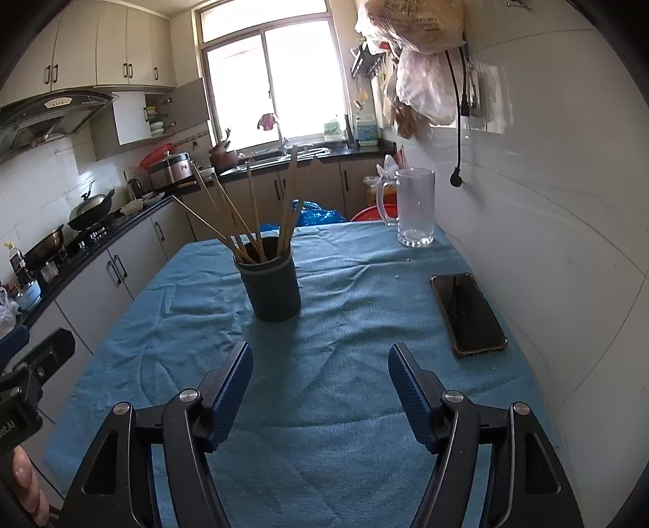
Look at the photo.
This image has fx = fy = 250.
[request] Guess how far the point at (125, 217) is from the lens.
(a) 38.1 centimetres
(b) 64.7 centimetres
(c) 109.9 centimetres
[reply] c
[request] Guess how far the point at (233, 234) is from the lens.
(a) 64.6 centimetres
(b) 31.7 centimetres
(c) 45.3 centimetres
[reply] b
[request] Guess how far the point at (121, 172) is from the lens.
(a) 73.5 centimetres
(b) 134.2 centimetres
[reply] b
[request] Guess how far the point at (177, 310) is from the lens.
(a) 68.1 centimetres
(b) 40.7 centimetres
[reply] b
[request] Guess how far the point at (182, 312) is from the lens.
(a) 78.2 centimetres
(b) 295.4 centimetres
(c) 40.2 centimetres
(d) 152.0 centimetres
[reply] c
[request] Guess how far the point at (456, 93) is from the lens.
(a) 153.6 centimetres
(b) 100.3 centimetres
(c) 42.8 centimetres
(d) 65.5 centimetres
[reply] c
